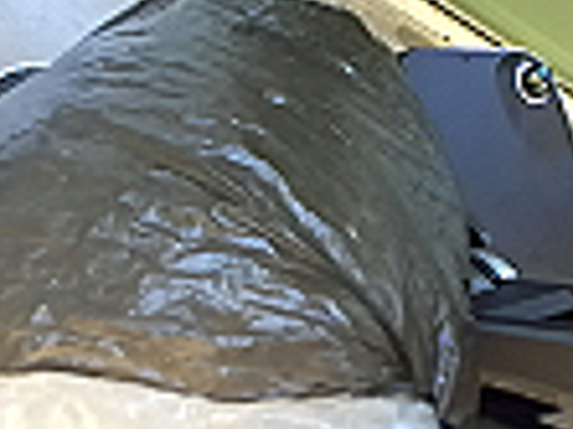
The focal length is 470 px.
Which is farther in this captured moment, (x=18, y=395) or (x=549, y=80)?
(x=549, y=80)

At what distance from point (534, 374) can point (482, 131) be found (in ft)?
1.353

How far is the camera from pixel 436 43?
0.890 meters

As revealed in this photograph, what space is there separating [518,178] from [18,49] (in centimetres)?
70.6

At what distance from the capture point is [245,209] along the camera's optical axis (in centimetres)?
13.4

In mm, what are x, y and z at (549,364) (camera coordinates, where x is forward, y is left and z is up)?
(196, -117, -66)

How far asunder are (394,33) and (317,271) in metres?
0.858

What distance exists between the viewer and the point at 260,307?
0.396ft

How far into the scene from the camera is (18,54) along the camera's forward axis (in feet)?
2.308

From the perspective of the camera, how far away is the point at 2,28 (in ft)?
2.302

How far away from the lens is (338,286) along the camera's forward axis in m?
0.127

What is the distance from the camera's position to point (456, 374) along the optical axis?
0.137m

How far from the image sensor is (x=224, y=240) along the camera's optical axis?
0.420 ft

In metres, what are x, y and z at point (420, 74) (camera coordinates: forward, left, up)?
(0.552, -0.161, 0.167)

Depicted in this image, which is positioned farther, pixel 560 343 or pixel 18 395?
pixel 560 343

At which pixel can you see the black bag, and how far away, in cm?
(219, 198), 13.5 cm

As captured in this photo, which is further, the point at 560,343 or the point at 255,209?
the point at 560,343

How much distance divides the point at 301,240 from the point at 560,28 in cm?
105.3
